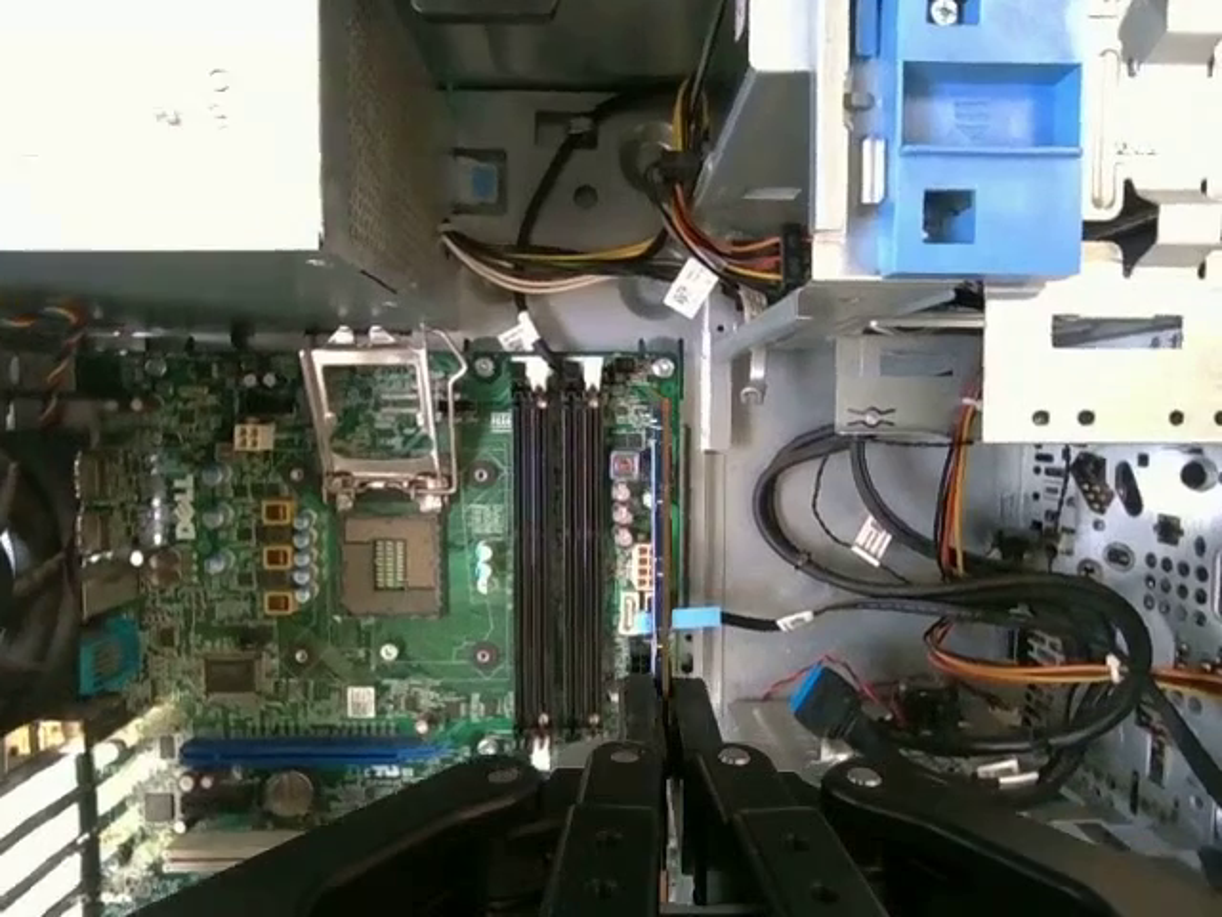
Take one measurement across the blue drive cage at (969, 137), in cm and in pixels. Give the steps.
Real size ≈ 4.5 cm
Edges: (857, 137), (1082, 139)
Size in the image = √((1082 - 857)² + (139 - 137)²) = 225 px
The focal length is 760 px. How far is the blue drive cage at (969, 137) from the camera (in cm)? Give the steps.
Distance from the camera = focal length · real size / size in the image = 760 · 4.5 / 225 = 15.2 cm
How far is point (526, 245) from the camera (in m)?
0.30
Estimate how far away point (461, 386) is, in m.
0.31
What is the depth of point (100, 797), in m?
0.31
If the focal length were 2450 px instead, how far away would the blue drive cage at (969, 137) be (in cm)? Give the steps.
Distance from the camera = focal length · real size / size in the image = 2450 · 4.5 / 225 = 49.0 cm
